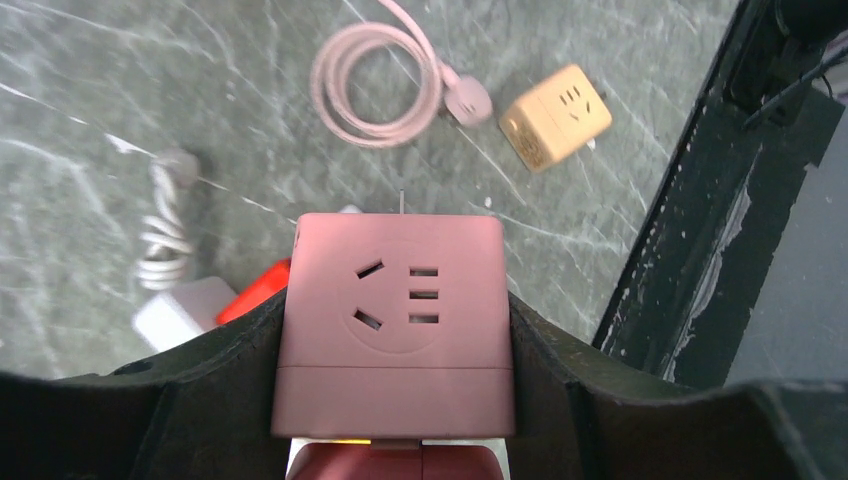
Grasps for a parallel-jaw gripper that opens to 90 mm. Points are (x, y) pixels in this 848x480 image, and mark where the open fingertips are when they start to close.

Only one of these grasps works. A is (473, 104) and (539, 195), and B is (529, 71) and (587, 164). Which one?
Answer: B

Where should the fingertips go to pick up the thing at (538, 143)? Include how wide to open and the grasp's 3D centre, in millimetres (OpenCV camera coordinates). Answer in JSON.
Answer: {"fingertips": [[520, 80], [574, 170]], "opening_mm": 84, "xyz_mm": [100, -94, 345]}

